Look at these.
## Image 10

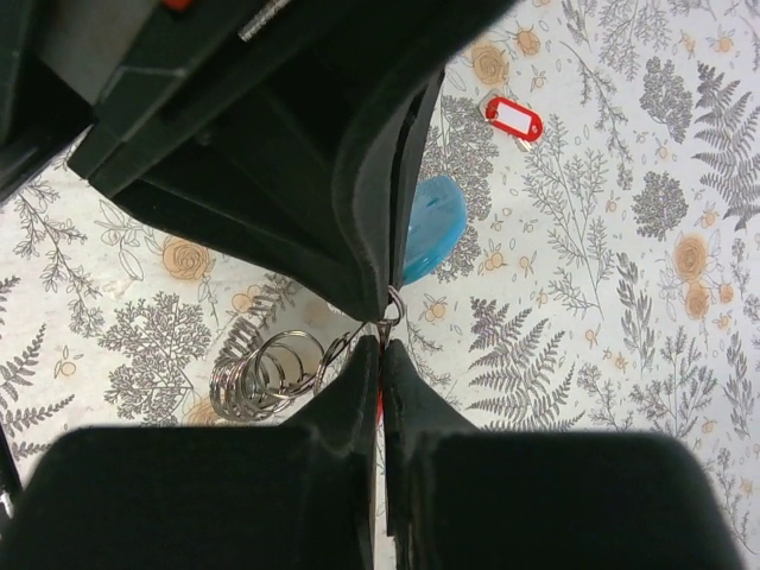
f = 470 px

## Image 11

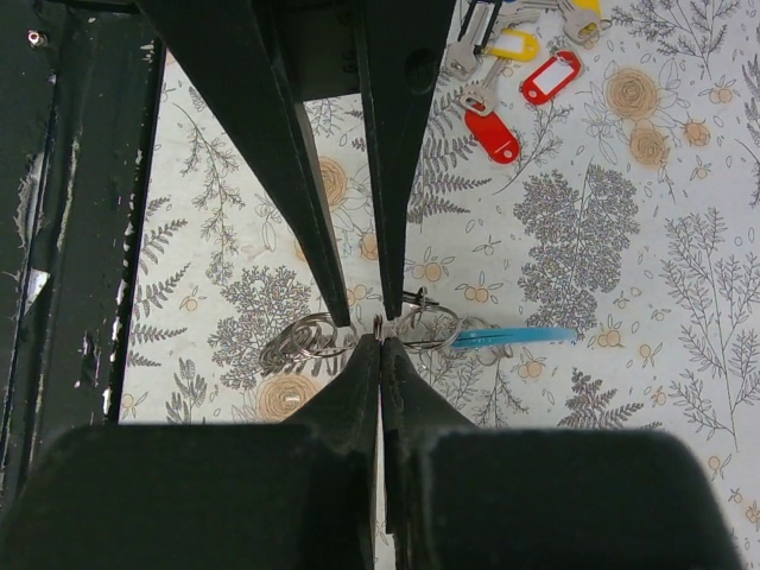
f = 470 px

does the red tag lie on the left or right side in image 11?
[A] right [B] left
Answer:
A
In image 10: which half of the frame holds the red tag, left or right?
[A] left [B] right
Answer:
B
